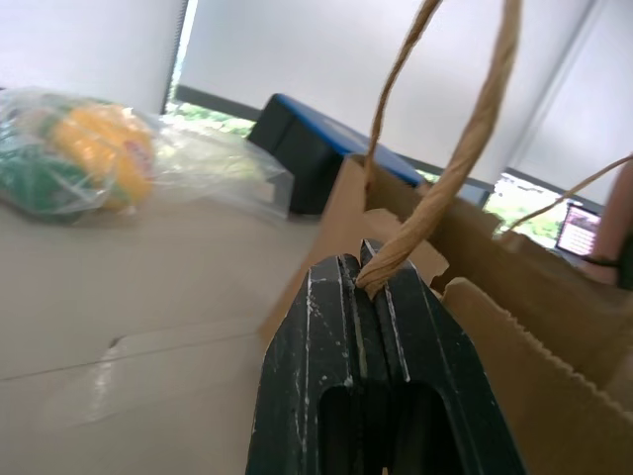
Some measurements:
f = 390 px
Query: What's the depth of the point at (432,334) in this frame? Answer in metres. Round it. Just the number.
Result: 0.06
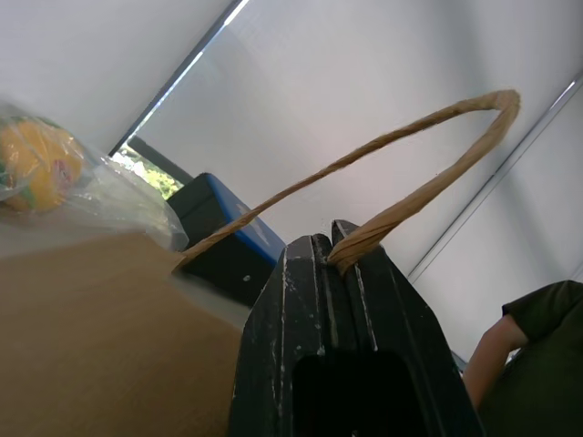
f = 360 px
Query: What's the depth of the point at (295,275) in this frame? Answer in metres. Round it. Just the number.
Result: 0.07
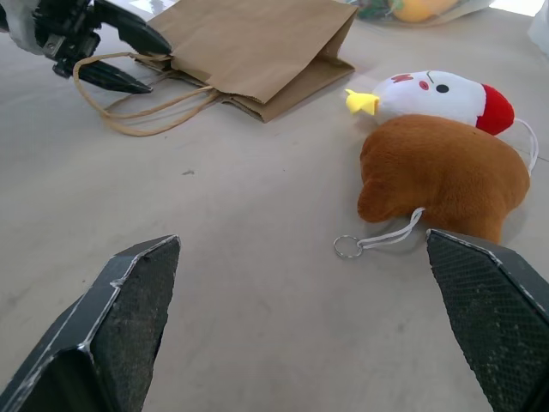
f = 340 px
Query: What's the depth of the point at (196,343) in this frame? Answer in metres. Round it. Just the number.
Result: 0.16
